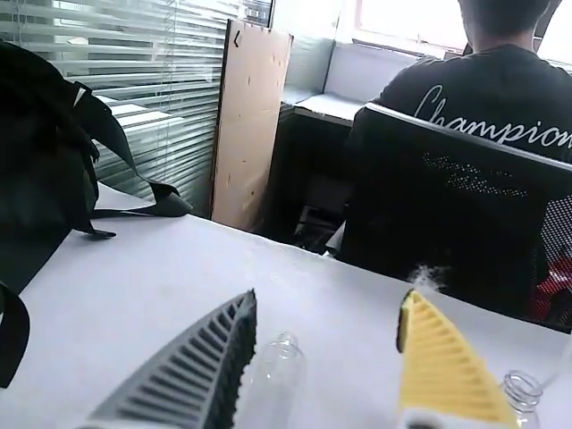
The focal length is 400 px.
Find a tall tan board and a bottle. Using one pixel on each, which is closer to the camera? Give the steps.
Tall tan board: at (256, 51), depth: about 108.5 cm
Bottle: at (273, 386), depth: about 31.7 cm
Compare the depths: 31.7 < 108.5
Answer: bottle
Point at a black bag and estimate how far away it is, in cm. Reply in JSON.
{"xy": [52, 116], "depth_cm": 43.9}
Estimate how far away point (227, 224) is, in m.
1.22
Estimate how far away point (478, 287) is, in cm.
60.9
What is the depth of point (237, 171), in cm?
117.9
